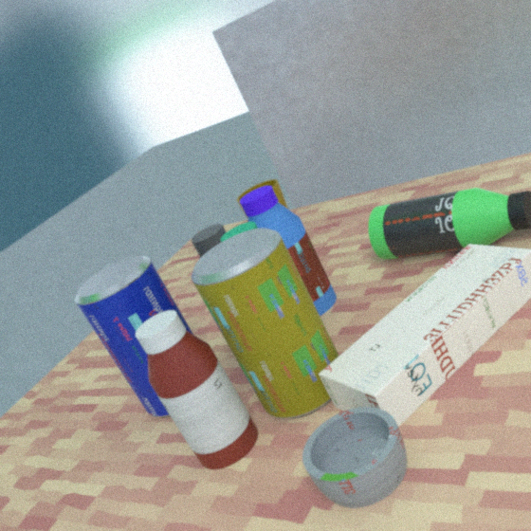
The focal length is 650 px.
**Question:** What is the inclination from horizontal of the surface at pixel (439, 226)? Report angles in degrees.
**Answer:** 68

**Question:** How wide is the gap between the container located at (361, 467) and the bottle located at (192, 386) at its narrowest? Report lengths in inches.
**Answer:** 3

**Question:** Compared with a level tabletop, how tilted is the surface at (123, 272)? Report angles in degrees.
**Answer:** 1

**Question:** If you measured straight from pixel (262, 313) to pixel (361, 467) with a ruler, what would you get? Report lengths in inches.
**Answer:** 5

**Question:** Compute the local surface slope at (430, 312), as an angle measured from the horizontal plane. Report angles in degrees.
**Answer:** 0

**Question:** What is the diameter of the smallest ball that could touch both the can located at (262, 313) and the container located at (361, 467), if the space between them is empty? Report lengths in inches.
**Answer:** 2

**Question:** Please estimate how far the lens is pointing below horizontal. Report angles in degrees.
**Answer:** 21

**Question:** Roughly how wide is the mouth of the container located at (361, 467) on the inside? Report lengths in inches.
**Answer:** 2

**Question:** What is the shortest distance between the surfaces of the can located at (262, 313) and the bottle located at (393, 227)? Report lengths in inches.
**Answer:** 5

